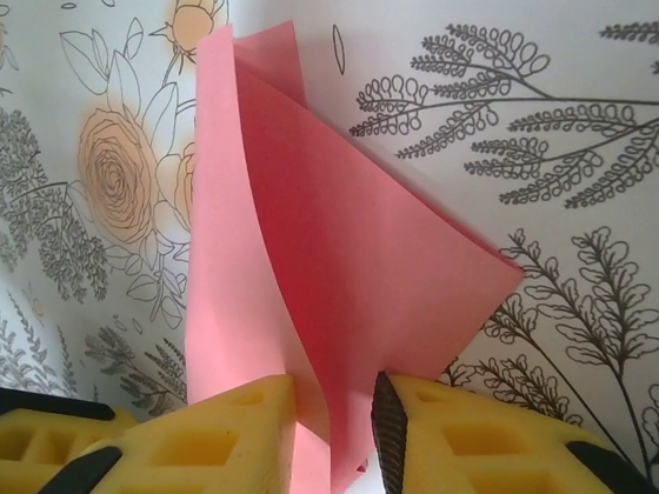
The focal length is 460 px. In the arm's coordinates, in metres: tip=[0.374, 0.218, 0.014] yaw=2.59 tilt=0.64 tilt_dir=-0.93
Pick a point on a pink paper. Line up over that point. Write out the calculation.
Pink paper: pixel (328, 279)
Where the gripper would land: (344, 392)
Error right in the picture ~ -0.003 m
Error up in the picture ~ 0.024 m
Picture right, in the arm's axes = (cos(yaw), sin(yaw)) = (cos(2.59), sin(2.59)) = (-0.852, 0.524)
Picture up, in the arm's axes = (-sin(yaw), cos(yaw)) = (-0.524, -0.852)
Move = error right * picture right + error up * picture up = -0.003 * (-0.852, 0.524) + 0.024 * (-0.524, -0.852) = (-0.010, -0.022) m
Target = tip + move = (0.374, 0.218) + (-0.010, -0.022) = (0.364, 0.196) m
Length of the move = sqrt((-0.010)**2 + (-0.022)**2) = 0.024 m
Already lined up (within 0.02 m)? 0.024 >= 0.02, so no
